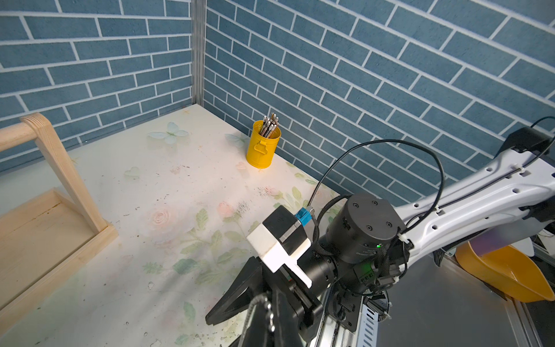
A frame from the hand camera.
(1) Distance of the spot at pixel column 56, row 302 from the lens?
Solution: roughly 31.4 cm
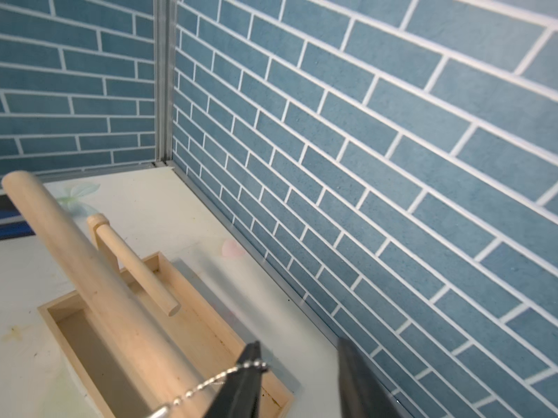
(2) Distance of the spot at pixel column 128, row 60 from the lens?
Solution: roughly 55.4 cm
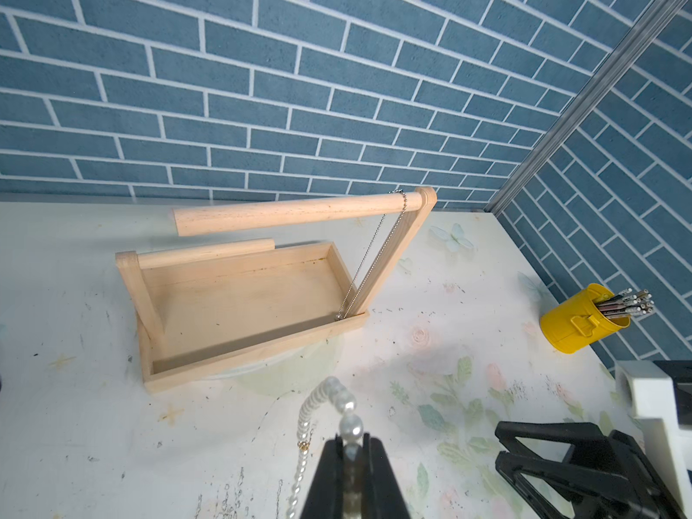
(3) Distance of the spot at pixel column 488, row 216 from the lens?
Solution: roughly 82.3 cm
